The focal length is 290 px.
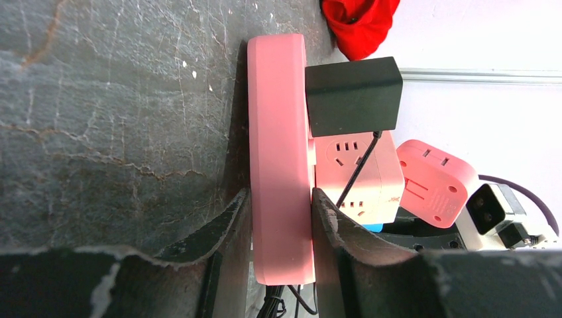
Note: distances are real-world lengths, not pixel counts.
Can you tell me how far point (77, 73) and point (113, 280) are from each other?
6.5 cm

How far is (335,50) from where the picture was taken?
45.9 centimetres

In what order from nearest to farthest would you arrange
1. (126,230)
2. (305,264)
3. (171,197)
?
1. (126,230)
2. (171,197)
3. (305,264)

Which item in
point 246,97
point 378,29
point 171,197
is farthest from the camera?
point 378,29

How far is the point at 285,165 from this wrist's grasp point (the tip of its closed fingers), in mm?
19

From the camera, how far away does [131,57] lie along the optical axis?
90mm

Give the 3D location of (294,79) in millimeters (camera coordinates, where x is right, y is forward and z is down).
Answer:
(5, 146, -41)

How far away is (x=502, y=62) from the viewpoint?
0.74 meters

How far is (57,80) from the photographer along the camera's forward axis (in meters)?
0.07

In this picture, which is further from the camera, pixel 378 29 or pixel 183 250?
pixel 378 29

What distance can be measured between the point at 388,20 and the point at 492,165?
0.54 m

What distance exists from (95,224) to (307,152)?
0.301 ft

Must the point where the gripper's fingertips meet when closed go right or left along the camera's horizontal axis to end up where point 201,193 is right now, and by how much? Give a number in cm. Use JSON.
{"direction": "left", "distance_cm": 3.8}

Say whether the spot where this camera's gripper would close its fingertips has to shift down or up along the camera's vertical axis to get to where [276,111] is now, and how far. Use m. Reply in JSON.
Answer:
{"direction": "up", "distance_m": 0.043}

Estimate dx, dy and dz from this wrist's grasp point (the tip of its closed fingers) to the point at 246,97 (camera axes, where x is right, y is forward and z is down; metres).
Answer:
(-0.021, 0.022, -0.056)

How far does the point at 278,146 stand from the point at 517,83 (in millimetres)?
918

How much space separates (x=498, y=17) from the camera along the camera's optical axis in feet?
1.99

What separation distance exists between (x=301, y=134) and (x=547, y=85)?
3.069ft

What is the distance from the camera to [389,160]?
17.9 cm

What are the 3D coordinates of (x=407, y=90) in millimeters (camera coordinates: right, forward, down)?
(362, 849, -207)

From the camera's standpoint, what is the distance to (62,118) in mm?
72

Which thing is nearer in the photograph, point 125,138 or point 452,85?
point 125,138

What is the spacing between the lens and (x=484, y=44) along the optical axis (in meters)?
0.69

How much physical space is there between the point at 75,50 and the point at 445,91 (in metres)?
0.92

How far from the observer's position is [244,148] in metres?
0.17

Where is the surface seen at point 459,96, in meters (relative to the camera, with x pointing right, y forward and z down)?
(0.493, 0.805, -0.180)

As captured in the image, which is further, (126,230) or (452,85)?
(452,85)
